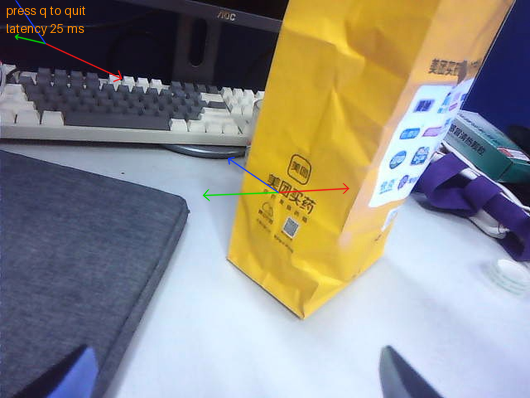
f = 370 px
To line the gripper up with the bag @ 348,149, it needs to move 6 centimeters right.
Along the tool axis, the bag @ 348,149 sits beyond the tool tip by 16 centimeters.
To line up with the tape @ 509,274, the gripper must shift right.
